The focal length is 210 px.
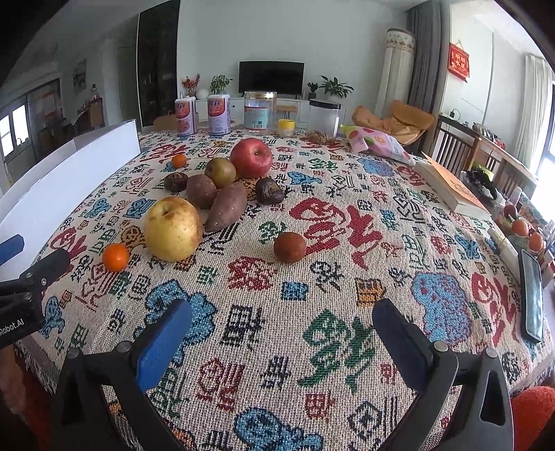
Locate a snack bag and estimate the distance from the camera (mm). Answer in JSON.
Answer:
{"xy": [378, 141], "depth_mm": 465}

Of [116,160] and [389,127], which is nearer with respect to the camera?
[116,160]

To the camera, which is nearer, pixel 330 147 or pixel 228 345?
pixel 228 345

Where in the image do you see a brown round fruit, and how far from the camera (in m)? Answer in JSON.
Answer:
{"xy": [289, 247], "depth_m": 0.199}

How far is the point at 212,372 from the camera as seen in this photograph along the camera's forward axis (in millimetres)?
128

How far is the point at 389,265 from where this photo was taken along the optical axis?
0.705 feet

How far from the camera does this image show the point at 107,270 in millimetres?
183

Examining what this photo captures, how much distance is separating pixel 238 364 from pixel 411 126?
2402 mm

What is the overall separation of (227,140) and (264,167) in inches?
10.35

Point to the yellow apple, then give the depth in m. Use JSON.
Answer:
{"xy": [173, 229], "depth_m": 0.175}

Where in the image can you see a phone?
(533, 295)

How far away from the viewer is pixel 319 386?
12.5 cm

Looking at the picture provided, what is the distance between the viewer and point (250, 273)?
0.654ft

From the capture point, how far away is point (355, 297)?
18.6cm

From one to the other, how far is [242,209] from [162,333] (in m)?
0.19

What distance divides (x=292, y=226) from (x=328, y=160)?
251 millimetres

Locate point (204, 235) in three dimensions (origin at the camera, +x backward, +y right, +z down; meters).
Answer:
(-0.234, -0.087, -0.003)

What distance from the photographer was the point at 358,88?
2190 mm

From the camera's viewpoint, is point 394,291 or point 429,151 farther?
point 429,151

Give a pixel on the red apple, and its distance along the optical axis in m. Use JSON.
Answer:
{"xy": [250, 158], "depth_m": 0.302}

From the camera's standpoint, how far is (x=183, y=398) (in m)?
0.11

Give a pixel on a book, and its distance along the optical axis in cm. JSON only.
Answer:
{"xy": [451, 187], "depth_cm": 32.7}

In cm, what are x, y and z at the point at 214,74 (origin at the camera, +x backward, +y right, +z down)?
(-224.2, -92.8, -231.7)
